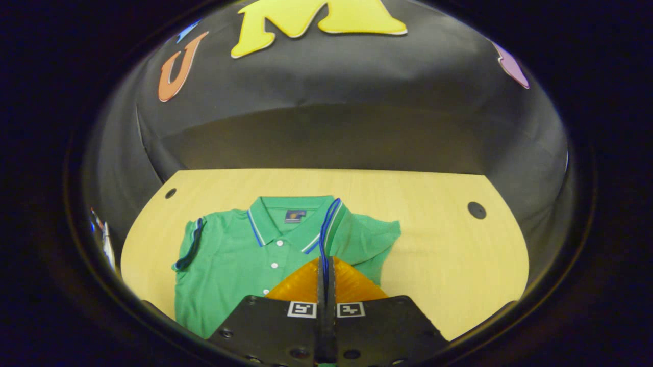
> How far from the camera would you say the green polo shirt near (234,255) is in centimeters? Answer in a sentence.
I'd estimate 20.7 cm.
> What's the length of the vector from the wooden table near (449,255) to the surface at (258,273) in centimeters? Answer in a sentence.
That's roughly 28.9 cm.
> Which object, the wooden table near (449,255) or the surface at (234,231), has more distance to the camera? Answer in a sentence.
The surface at (234,231) is more distant.
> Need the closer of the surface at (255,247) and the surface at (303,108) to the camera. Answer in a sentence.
The surface at (255,247) is the nearer one.
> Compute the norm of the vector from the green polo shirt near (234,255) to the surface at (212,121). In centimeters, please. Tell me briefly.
33.8 cm or so.
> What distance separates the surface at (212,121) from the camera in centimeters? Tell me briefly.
Around 28.6 cm.
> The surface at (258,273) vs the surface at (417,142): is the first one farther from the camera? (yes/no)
no
